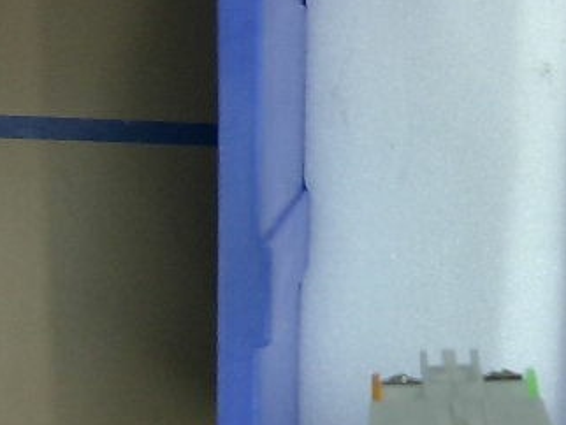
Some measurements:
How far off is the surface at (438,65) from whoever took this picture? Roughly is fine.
~34 cm
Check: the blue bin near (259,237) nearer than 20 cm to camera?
no
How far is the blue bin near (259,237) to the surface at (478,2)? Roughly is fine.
~16 cm
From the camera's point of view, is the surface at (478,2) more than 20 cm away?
yes
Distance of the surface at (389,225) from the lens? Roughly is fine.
~36 cm
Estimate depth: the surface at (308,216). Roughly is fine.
~35 cm
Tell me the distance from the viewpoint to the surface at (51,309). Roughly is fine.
~39 cm
